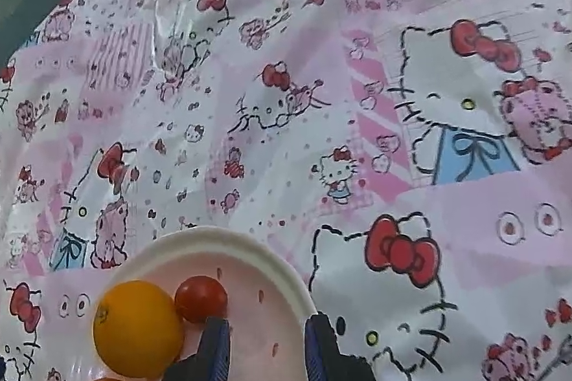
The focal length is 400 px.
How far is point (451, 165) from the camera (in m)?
0.21
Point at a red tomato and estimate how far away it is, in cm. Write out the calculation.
Location: (199, 298)
Edges: (175, 306), (225, 291)
Span in the image = √((225 - 175)² + (306 - 291)²) = 52 px
True span ≈ 3.3 cm
Depth = focal length · true span / span in the image = 400 · 3.3 / 52 = 25.4 cm
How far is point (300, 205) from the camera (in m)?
0.25
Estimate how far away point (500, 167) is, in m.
0.19
